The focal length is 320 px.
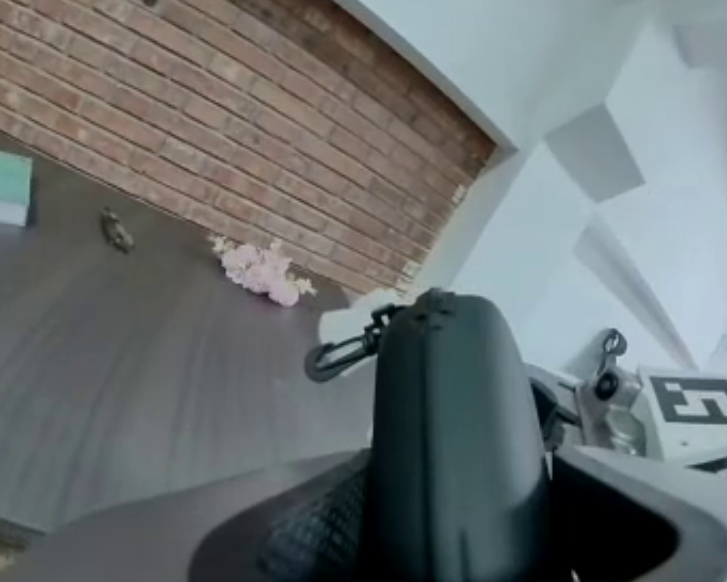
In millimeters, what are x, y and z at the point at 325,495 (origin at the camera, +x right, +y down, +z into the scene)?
(-13, 55, 81)

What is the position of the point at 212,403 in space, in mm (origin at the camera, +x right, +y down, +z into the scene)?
(-184, 131, 380)

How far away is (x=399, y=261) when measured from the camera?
108.1 centimetres

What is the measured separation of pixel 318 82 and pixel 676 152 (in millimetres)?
1704

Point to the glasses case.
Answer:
(459, 418)

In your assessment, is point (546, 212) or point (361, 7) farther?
point (546, 212)

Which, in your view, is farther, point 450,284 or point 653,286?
point 653,286

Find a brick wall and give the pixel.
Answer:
(160, 77)

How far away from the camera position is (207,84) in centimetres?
73.3

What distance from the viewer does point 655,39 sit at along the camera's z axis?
22.64 inches

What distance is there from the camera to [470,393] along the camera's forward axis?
0.325ft

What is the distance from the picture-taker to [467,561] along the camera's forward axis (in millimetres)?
71

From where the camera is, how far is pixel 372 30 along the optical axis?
0.756 m

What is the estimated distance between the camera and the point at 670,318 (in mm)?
1695

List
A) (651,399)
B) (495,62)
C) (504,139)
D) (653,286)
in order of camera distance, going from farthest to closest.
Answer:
(653,286) > (504,139) > (495,62) > (651,399)

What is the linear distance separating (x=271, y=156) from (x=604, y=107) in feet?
3.005

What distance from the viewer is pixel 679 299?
1.632 metres

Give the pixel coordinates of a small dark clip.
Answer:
(346,346)

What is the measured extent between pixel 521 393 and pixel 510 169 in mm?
970

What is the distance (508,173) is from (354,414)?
822mm
